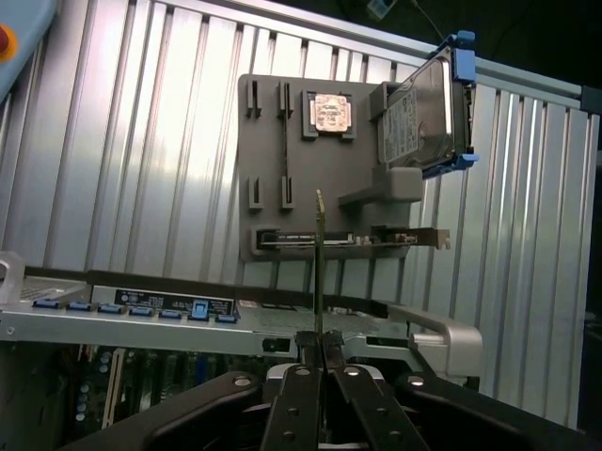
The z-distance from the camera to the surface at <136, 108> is 408 mm.
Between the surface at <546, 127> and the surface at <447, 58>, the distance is 314 mm.
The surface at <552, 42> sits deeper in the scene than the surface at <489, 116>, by 1068 mm.
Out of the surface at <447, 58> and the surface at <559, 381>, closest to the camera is the surface at <447, 58>.
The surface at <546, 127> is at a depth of 535 mm.
